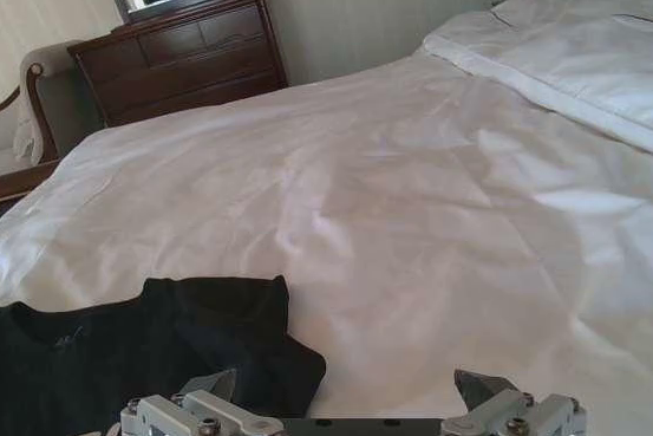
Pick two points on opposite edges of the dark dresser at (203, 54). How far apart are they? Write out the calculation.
True size ≈ 112.6 cm
Endpoints: (90, 85), (274, 36)
Size in the image = √((274 − 90)² + (85 − 36)²) = 190 px
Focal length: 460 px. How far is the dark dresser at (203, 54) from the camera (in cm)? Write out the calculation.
Depth = focal length × true size ÷ size in the image = 460 × 112.6 ÷ 190 = 272.6 cm
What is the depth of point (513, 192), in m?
0.540
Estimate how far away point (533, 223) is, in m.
0.481
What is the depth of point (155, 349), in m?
0.443
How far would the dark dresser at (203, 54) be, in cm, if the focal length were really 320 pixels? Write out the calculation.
Depth = focal length × true size ÷ size in the image = 320 × 112.6 ÷ 190 = 189.6 cm
